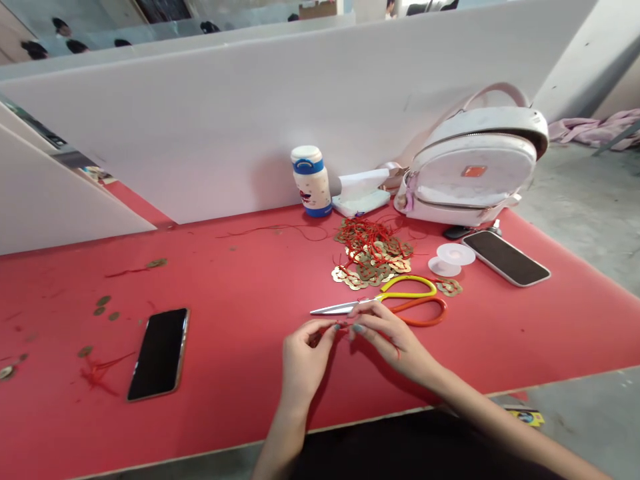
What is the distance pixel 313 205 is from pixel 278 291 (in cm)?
27.3

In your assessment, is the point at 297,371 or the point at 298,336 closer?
the point at 297,371

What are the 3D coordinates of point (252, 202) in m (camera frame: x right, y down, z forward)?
(-0.193, -0.142, 0.608)

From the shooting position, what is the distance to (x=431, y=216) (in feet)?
1.501

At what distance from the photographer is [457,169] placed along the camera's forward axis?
0.360 m

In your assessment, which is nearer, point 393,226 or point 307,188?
point 307,188

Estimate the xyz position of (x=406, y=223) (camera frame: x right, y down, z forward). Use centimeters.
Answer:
(20.7, -5.1, 50.0)

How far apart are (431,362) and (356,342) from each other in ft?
0.394

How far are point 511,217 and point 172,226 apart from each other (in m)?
0.892

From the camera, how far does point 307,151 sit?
16.07 inches

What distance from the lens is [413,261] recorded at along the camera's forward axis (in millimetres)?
440

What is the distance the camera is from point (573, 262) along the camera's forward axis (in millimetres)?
414

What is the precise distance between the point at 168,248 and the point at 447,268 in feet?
2.207

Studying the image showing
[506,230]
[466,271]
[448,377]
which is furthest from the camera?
[506,230]

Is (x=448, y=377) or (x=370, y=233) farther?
(x=370, y=233)

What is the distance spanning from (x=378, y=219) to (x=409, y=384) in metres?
0.418

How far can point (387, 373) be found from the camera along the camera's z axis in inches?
12.31

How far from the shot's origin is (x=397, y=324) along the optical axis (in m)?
0.281

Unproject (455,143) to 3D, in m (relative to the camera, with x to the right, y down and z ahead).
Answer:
(0.221, -0.207, 0.338)

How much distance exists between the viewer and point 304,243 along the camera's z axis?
513 millimetres

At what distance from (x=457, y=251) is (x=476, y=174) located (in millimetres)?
180

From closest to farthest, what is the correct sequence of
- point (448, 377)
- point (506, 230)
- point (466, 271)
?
point (448, 377), point (466, 271), point (506, 230)

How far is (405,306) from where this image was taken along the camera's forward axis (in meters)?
0.373
